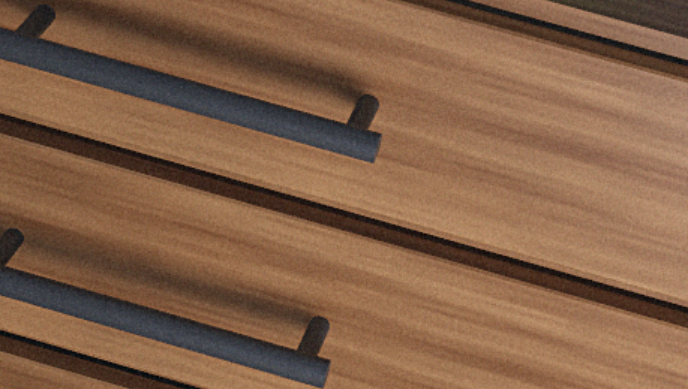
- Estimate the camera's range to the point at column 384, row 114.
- 78.5 cm
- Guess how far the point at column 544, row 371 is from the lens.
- 81.9 cm
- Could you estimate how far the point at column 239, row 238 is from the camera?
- 82.2 cm
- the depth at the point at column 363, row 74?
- 77.9 cm
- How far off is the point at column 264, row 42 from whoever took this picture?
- 78.3 cm
